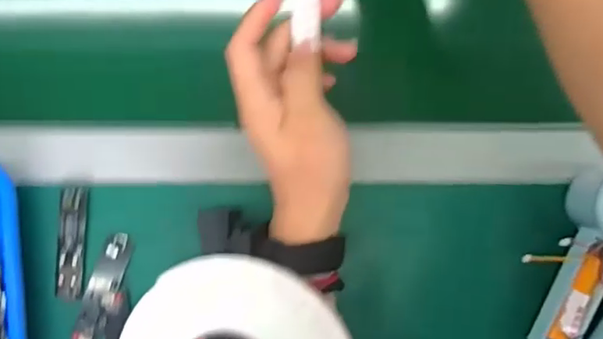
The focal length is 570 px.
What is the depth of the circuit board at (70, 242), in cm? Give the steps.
Edges: (75, 186), (67, 300)
True size ≈ 9.4 cm
Apparent size = sqrt((75 - 67)^2 + (300 - 186)^2) = 114 px
Depth = focal length * true size / apparent size = 570 * 9.4 / 114 = 47.0 cm
